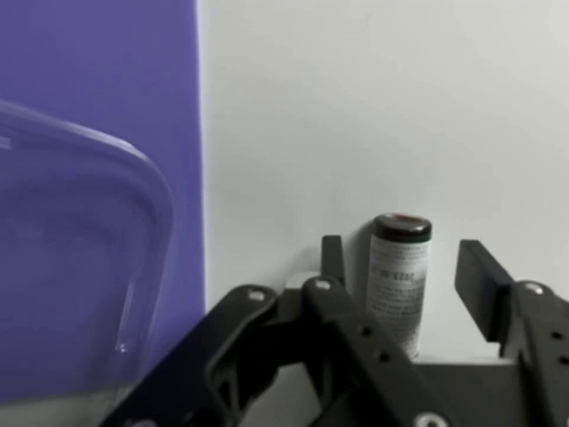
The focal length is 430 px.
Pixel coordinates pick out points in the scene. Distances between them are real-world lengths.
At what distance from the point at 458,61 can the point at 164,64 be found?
0.12m

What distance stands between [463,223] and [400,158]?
0.05 m

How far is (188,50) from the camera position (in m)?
0.15

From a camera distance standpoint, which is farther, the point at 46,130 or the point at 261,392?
the point at 46,130

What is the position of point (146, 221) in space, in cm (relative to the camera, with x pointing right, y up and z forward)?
(-4.9, -0.3, 16.3)

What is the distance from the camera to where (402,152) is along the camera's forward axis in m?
0.18

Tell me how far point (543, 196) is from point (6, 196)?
0.22m

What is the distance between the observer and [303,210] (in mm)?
177

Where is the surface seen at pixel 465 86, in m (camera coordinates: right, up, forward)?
(0.077, 0.054, 0.178)

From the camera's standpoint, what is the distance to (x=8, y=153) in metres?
0.15

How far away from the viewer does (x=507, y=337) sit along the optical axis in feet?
0.40

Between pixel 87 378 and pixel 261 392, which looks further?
pixel 87 378

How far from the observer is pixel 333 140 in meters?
0.17

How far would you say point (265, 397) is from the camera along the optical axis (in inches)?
7.63

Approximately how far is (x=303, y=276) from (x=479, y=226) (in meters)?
0.09

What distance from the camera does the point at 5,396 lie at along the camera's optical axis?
0.17 m

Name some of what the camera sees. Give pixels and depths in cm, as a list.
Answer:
- white table [475,118]: 18.3 cm
- whitish bottle [398,277]: 16.7 cm

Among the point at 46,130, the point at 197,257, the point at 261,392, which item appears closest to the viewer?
the point at 261,392
